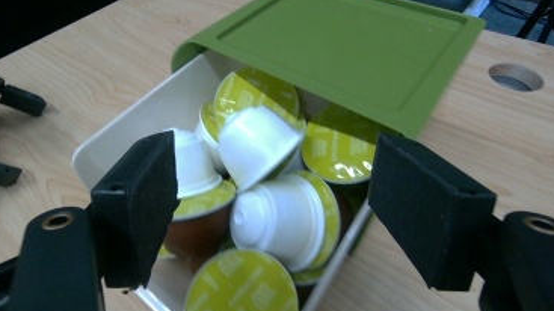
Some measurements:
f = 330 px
the green lid @ (367, 47)–the white cup @ (278, 221) distance: 11.4 centimeters.
grip width for the white cup @ (278, 221): 4.7 centimeters.
greater camera distance (the green lid @ (367, 47), the white cup @ (278, 221)): The green lid.
